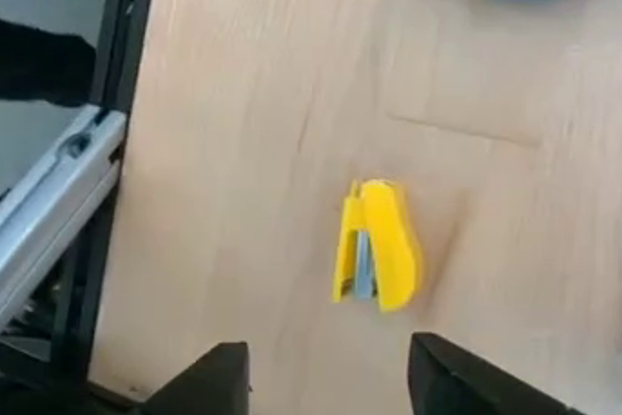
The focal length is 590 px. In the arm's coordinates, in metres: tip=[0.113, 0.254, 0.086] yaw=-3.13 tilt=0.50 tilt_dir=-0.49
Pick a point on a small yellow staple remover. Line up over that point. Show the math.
Small yellow staple remover: pixel (378, 245)
Spot straight below the gripper: (412, 291)
Gap right in the picture ~ -0.011 m
Gap up in the picture ~ 0.013 m
Picture right, in the arm's axes = (cos(yaw), sin(yaw)) = (cos(-3.13), sin(-3.13)) = (-1.000, -0.012)
Picture up, in the arm's axes = (-sin(yaw), cos(yaw)) = (0.012, -1.000)
Move = gap right * picture right + gap up * picture up = -0.011 * (-1.000, -0.012) + 0.013 * (0.012, -1.000) = (0.011, -0.013) m
Target = tip + move = (0.113, 0.254) + (0.011, -0.013) = (0.124, 0.241) m
Length of the move = sqrt(0.011**2 + (-0.013)**2) = 0.017 m
Already lined up (within 0.02 m)? 0.017 < 0.02, so yes
